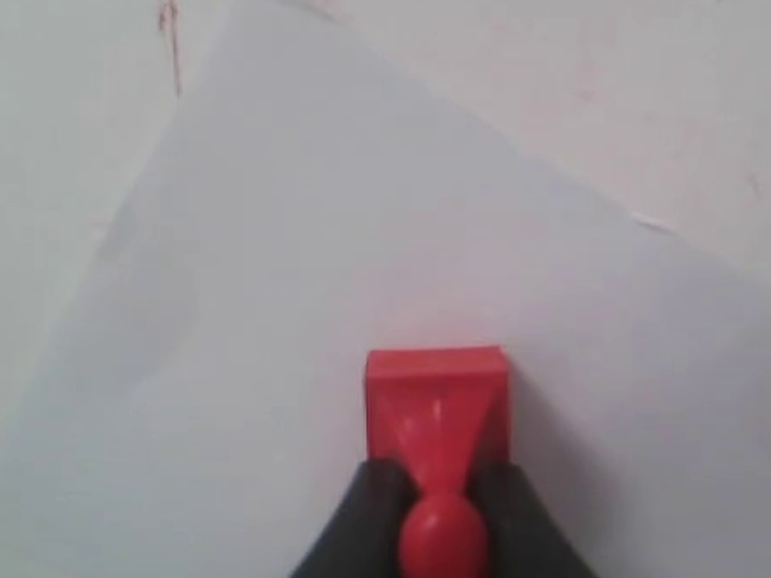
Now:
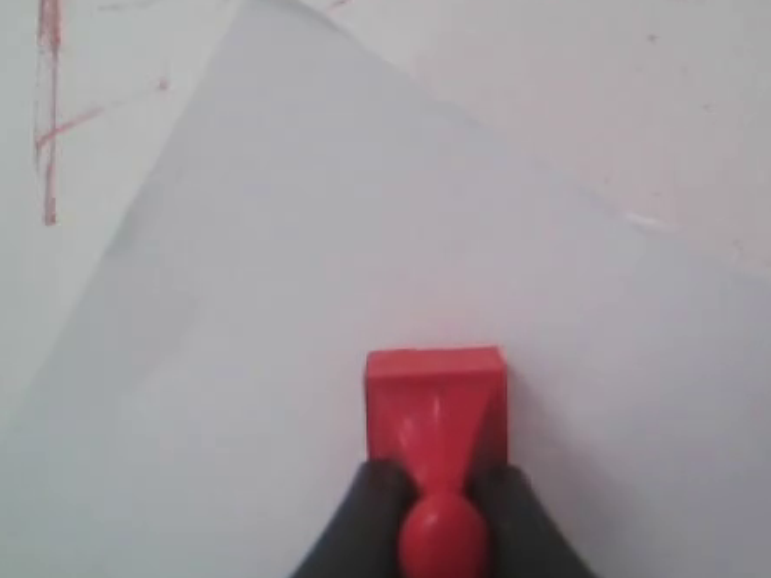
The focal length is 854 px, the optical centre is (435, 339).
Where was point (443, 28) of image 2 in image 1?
out of view
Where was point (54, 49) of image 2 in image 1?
out of view
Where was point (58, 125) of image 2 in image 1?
out of view
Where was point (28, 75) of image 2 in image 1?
out of view
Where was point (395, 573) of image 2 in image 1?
on the gripper
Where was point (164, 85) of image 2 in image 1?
out of view
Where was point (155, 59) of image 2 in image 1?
out of view
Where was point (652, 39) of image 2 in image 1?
out of view
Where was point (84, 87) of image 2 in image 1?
out of view
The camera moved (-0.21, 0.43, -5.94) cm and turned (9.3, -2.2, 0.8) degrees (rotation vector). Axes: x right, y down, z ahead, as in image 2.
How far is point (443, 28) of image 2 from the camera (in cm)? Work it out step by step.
Match in image 1: out of view, so can't triangulate
Estimated depth ≈ 16.6 cm
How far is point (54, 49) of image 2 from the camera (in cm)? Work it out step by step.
Match in image 1: out of view, so can't triangulate
Estimated depth ≈ 16.8 cm
